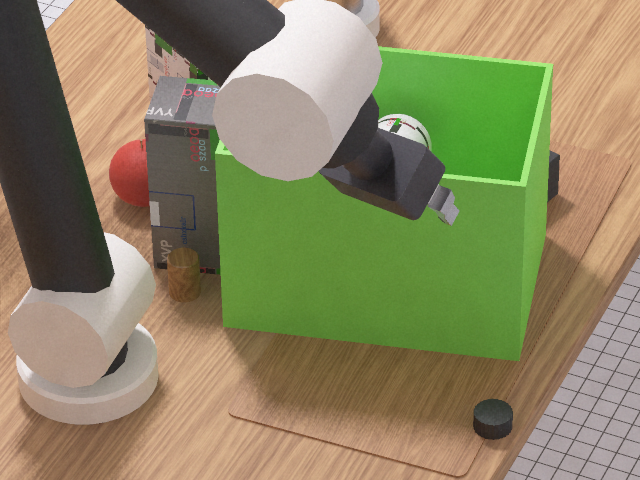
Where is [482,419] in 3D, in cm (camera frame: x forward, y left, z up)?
(279.8, -15.6, -17.2)

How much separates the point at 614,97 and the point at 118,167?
0.57m

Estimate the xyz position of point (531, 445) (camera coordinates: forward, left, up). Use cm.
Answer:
(385.3, -27.9, -27.1)

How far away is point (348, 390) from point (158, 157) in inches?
11.94

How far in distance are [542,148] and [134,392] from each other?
1.538 feet

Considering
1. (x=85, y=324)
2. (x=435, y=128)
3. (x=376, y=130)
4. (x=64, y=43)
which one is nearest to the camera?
(x=376, y=130)

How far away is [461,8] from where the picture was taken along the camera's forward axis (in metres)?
3.37

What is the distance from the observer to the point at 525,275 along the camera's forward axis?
9.362 feet

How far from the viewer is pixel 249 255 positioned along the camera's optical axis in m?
2.87

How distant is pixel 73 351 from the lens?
2.78 meters

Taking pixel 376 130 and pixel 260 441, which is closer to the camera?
pixel 376 130

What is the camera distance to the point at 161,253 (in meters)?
3.00

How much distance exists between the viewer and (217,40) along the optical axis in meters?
2.38

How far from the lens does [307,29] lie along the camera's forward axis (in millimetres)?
2373

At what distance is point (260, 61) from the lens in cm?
234.4

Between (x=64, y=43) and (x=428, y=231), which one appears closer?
(x=428, y=231)

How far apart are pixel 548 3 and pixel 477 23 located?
0.302 ft
